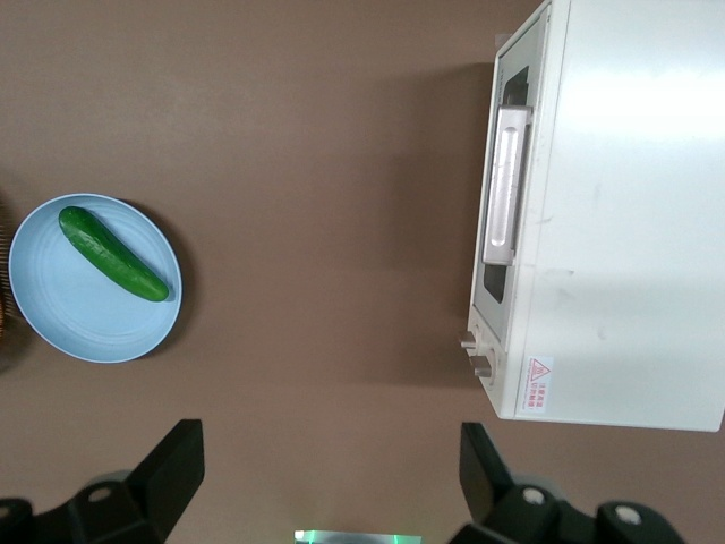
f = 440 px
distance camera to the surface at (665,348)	0.379 meters
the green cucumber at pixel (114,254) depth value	0.543 meters
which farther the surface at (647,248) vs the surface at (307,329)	The surface at (307,329)
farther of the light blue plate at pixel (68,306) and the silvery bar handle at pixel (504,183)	The light blue plate
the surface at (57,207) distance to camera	0.548 meters
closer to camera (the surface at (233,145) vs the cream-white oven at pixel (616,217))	The cream-white oven at pixel (616,217)
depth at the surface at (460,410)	0.624 meters
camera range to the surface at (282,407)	0.626 meters
